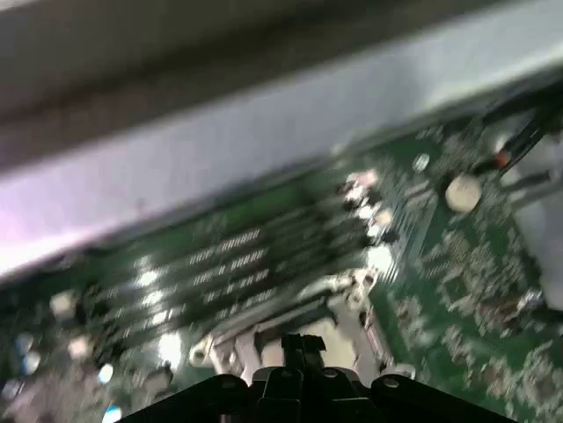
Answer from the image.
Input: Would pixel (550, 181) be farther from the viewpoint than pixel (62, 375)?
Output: yes
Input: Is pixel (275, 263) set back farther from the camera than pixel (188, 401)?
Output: yes
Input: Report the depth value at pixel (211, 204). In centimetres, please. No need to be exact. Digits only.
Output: 18
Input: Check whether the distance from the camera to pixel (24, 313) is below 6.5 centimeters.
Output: no
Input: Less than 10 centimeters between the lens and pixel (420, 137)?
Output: no
